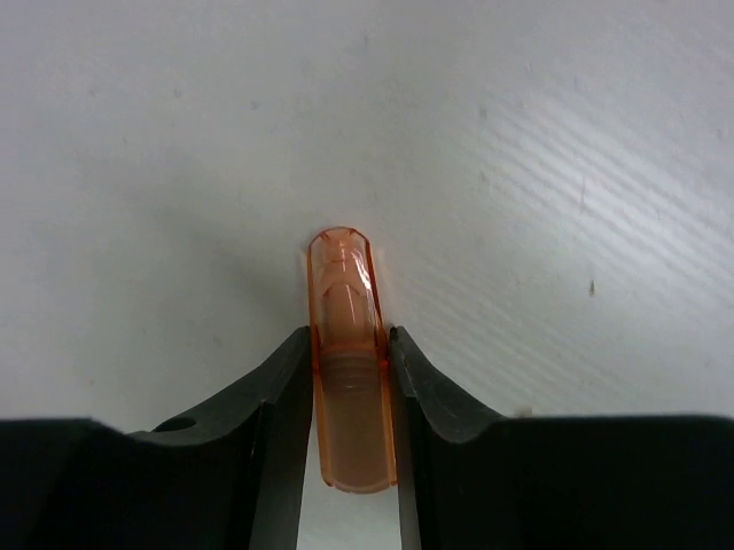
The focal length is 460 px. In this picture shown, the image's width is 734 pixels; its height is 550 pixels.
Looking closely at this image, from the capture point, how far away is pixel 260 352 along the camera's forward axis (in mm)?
154

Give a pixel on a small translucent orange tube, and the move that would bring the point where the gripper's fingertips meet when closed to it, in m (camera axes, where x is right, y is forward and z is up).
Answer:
(344, 379), offset (-0.002, -0.013, -0.011)

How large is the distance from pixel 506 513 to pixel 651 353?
0.461 feet

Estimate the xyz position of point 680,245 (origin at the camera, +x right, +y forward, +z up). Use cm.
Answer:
(9.9, 14.2, 1.0)

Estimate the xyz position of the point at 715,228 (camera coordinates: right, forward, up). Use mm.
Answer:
(109, 141, 16)

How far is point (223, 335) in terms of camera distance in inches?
6.11

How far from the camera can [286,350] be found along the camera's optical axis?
12.1cm

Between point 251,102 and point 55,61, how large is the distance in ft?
0.223

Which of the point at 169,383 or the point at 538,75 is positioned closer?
the point at 538,75

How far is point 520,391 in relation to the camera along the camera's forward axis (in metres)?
0.150

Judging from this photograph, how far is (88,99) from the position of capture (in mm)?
149

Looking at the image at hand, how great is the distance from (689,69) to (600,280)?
2.70 inches

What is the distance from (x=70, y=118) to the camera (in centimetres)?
15.1

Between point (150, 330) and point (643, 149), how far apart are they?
173mm

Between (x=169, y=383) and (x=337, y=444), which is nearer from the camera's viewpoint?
(x=337, y=444)

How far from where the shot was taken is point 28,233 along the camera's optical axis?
157mm

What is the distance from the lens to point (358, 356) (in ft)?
0.449
